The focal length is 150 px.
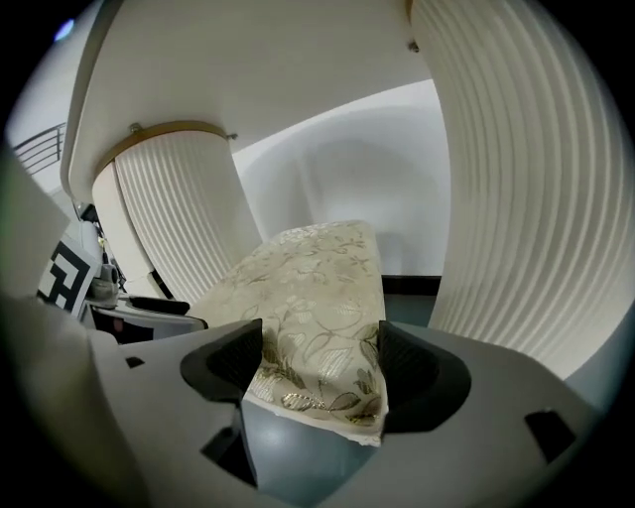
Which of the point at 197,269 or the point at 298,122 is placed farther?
the point at 298,122

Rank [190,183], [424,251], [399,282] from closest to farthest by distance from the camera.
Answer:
1. [190,183]
2. [424,251]
3. [399,282]

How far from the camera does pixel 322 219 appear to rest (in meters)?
0.585

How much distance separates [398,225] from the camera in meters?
0.477

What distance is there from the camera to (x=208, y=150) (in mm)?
246

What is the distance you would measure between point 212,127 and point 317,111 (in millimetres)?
293

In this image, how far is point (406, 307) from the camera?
525 millimetres

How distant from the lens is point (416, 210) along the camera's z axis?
43.0cm

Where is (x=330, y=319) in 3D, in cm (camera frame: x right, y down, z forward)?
(0.8, 4.8, 9.9)

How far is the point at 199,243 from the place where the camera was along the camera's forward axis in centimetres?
24.5

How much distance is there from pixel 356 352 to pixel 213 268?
304mm

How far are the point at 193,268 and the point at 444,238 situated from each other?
27.38 inches

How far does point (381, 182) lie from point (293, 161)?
0.330 m

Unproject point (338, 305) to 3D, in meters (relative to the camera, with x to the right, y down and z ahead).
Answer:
(0.014, 0.039, 0.105)

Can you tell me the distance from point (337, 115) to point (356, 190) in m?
0.254

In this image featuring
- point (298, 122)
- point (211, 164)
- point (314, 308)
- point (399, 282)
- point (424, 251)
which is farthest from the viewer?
point (399, 282)

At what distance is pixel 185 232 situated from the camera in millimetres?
222

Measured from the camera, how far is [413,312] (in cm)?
49.7

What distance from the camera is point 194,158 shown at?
21.8 centimetres

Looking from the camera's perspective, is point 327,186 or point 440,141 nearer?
point 440,141

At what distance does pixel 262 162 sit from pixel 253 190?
0.487 ft

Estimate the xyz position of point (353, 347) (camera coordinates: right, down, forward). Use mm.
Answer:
(21, 59, 82)

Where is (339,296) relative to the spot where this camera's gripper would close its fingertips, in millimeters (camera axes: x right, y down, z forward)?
(23, -19, 3)

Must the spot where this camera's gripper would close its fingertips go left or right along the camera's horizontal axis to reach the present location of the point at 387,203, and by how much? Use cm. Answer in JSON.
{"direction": "right", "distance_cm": 23.3}

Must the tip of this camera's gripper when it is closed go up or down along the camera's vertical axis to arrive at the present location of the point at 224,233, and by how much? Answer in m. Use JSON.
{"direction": "up", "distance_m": 0.091}

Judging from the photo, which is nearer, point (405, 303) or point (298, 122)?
point (298, 122)

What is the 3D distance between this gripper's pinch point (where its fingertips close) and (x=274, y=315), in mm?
28
